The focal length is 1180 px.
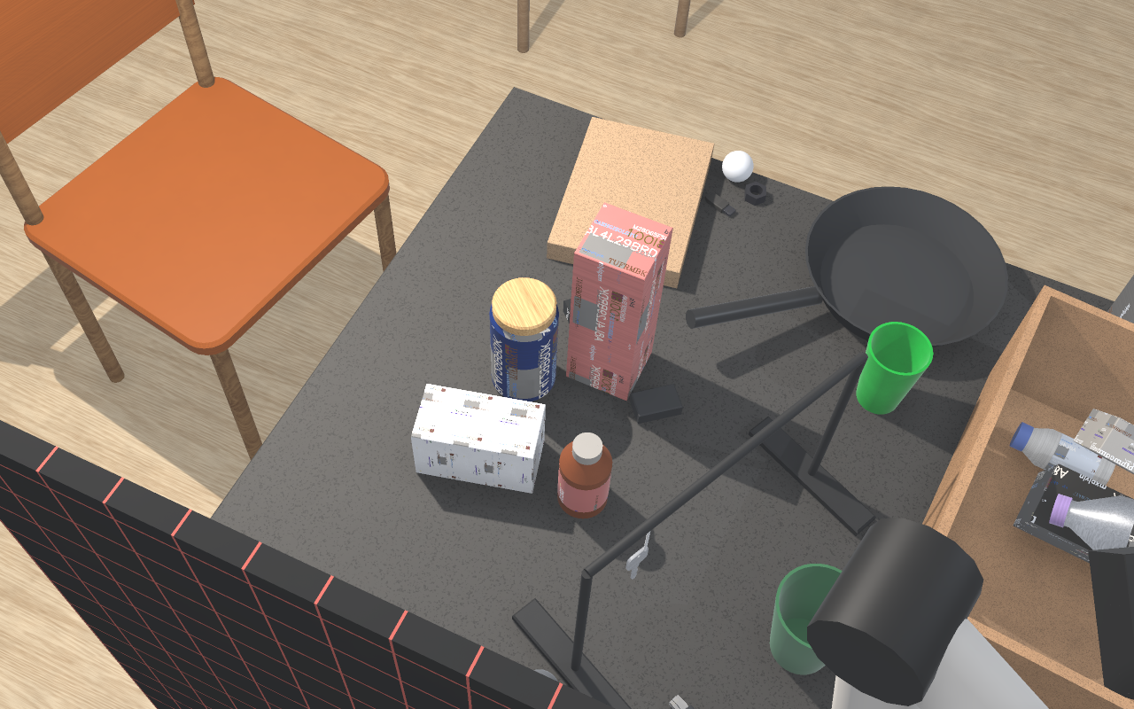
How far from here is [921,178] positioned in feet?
8.490

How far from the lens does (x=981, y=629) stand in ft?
3.326

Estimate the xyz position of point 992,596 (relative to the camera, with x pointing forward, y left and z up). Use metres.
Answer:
(1.210, -0.438, -0.249)

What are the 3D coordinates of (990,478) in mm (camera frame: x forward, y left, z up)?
(1287, -463, -135)

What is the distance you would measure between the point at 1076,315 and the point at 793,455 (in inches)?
12.82

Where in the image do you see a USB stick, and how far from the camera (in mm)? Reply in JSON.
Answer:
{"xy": [719, 204], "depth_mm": 1486}

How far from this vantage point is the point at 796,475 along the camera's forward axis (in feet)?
4.177

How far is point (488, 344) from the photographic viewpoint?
1.365m

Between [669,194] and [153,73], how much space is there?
168.3cm

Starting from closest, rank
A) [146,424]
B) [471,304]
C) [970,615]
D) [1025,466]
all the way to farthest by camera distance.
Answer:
1. [970,615]
2. [1025,466]
3. [471,304]
4. [146,424]

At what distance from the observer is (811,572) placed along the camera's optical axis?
3.682 ft

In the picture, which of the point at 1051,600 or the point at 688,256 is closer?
the point at 1051,600

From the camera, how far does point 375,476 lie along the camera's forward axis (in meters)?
1.265

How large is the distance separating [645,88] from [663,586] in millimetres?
1732

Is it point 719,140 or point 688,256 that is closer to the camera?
point 688,256

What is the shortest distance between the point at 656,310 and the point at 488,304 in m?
0.224

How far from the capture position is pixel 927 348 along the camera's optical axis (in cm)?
127.1

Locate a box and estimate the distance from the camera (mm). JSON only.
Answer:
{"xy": [478, 438], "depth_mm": 1205}

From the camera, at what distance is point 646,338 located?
129.0 centimetres
